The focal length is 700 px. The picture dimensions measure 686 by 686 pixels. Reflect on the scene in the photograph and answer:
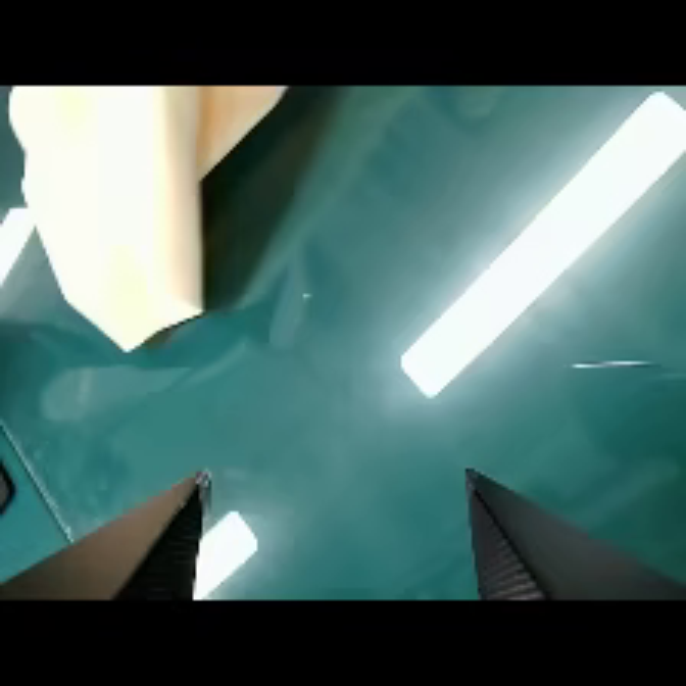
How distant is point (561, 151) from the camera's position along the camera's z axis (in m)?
0.250

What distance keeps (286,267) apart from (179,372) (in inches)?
3.46

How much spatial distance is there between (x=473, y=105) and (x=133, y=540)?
0.710 ft

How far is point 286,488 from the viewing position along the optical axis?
33.8 cm

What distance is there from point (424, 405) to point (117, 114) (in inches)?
6.84

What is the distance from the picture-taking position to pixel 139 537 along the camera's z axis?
129 millimetres

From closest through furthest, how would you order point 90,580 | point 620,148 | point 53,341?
point 90,580, point 620,148, point 53,341

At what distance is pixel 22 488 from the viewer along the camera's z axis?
46.4 cm

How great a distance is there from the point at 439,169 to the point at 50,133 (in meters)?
0.171

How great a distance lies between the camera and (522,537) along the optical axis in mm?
127

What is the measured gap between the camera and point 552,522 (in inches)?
5.18

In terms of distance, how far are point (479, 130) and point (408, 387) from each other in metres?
0.104

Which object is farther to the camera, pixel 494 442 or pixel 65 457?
pixel 65 457

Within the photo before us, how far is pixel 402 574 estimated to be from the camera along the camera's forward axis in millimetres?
307

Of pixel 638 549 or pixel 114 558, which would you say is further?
pixel 638 549

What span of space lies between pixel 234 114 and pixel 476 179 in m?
0.105

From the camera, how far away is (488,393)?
0.903 ft

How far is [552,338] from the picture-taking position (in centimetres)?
25.9

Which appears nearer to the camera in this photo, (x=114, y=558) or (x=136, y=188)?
(x=114, y=558)

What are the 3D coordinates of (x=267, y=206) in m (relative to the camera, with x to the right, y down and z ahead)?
(-0.014, -0.081, 0.327)

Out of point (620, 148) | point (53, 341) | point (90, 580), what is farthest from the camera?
point (53, 341)

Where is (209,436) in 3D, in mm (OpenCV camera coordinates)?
(-46, 29, 364)

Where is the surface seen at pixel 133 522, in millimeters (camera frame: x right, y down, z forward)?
(-32, 27, 136)
